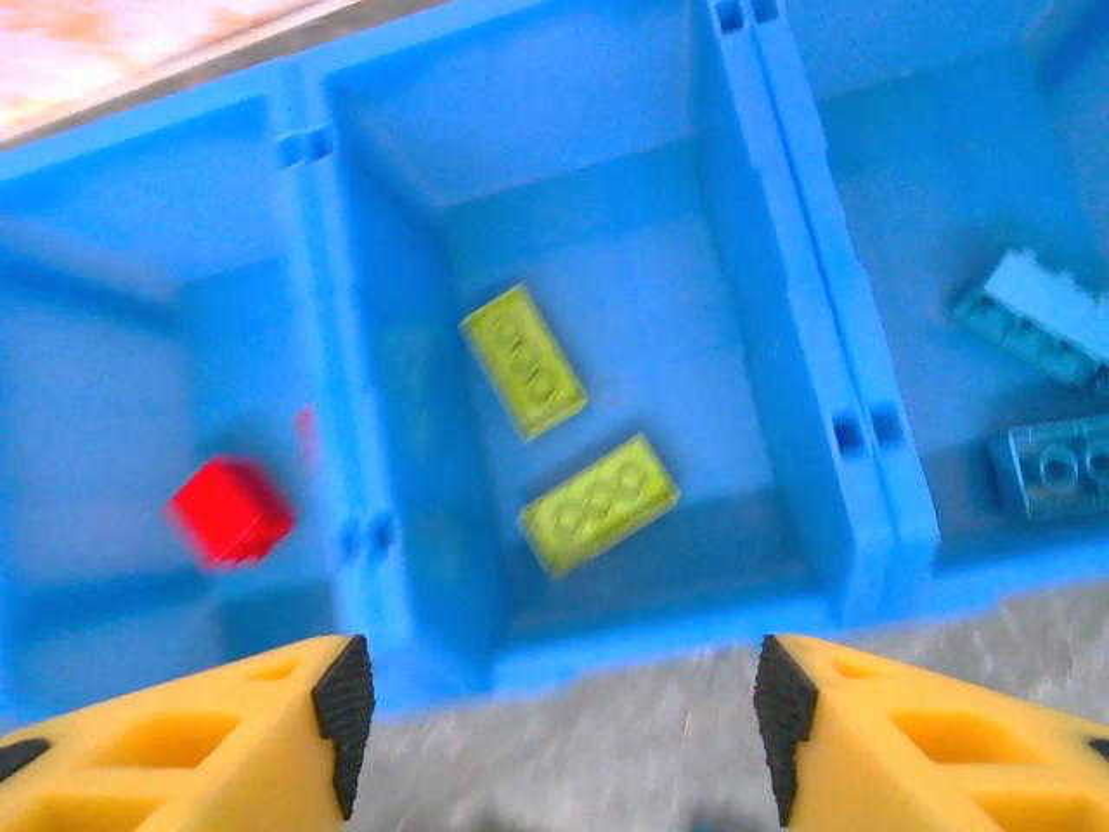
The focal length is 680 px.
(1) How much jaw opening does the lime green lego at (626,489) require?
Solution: 3.3 centimetres
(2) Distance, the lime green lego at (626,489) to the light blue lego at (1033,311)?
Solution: 17.3 centimetres
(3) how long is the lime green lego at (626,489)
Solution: 6.6 centimetres
